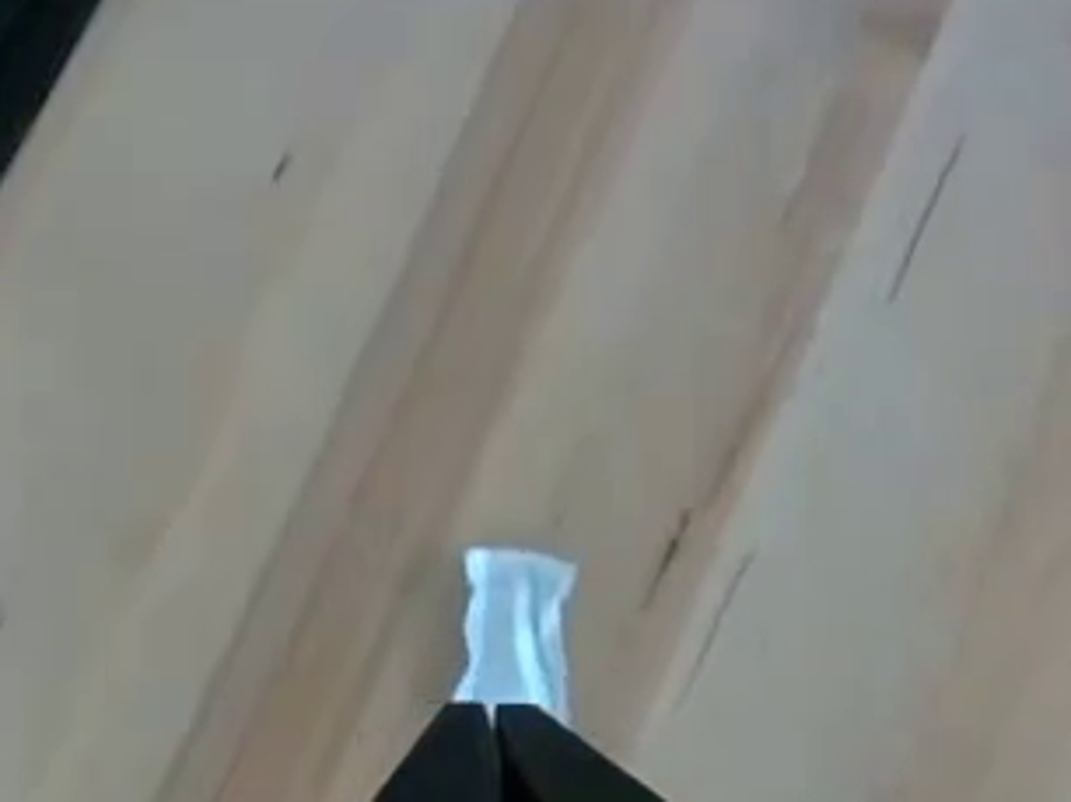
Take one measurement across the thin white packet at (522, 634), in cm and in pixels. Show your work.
Real size ≈ 1.7 cm
Edges: (464, 630), (562, 637)
Size in the image = √((562 - 464)² + (637 - 630)²) = 98 px
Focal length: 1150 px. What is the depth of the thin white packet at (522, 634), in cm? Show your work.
Depth = focal length · real size / size in the image = 1150 · 1.7 / 98 = 19.9 cm
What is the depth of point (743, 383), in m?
0.201
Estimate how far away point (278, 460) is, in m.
0.195
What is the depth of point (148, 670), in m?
0.190
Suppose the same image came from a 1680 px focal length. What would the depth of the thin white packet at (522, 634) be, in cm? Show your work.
Depth = focal length · real size / size in the image = 1680 · 1.7 / 98 = 29.1 cm
